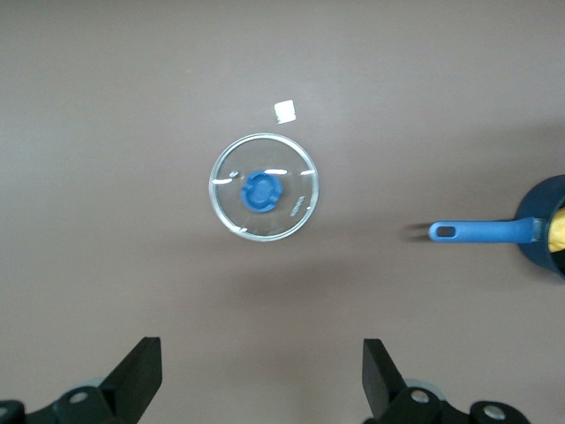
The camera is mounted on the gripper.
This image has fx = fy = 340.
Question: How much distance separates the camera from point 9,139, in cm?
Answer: 54.2 centimeters

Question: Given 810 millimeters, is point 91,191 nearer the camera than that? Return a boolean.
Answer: true

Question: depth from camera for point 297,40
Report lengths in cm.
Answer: 51.5 centimeters

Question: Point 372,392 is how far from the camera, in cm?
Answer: 13.2 centimeters

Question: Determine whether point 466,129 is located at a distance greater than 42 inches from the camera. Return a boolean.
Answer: false

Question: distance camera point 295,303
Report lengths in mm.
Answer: 580 millimeters

